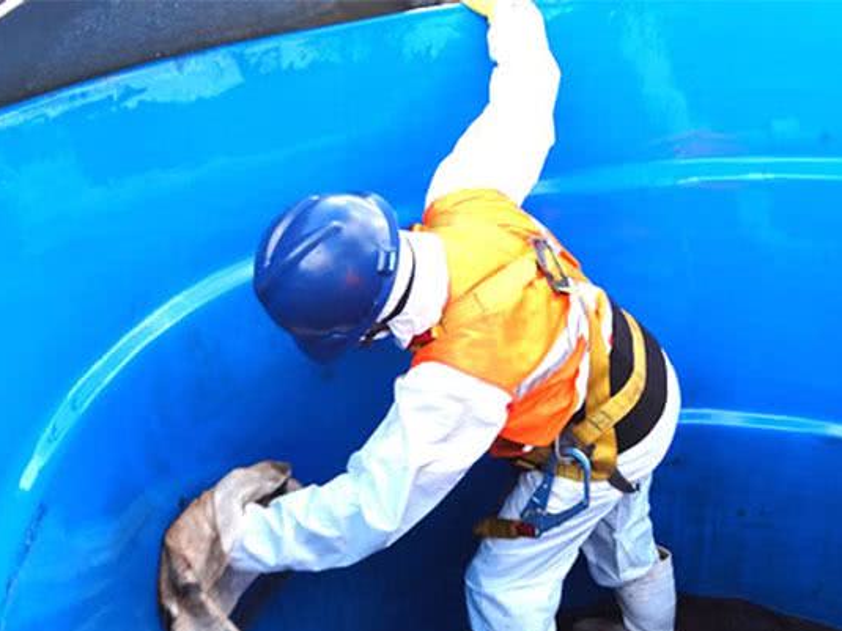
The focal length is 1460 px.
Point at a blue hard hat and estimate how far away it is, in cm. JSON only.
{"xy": [329, 269], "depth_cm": 209.0}
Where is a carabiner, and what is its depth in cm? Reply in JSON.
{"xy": [545, 488], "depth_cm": 251.7}
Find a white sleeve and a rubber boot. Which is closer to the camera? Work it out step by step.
White sleeve: at (380, 476), depth ≈ 218.1 cm
Rubber boot: at (639, 612), depth ≈ 299.9 cm
Depths: 218.1 < 299.9
Answer: white sleeve
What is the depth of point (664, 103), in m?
2.84
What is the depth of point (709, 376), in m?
3.02
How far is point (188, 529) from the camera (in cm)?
232.1
